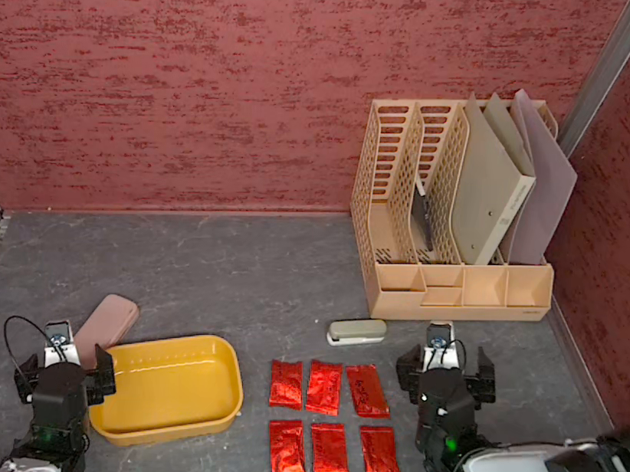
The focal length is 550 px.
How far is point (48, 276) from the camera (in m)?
1.13
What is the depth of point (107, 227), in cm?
121.3
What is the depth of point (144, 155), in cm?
115.7
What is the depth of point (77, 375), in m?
0.71
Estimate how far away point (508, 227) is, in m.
0.95
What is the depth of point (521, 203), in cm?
90.8
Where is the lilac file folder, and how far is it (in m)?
(536, 233), 1.028 m
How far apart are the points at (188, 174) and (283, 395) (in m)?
0.52
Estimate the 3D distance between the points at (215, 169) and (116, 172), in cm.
21.1
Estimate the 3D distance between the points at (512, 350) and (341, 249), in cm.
37.7
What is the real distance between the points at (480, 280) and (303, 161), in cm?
42.2
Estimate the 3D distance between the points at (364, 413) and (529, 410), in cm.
29.1
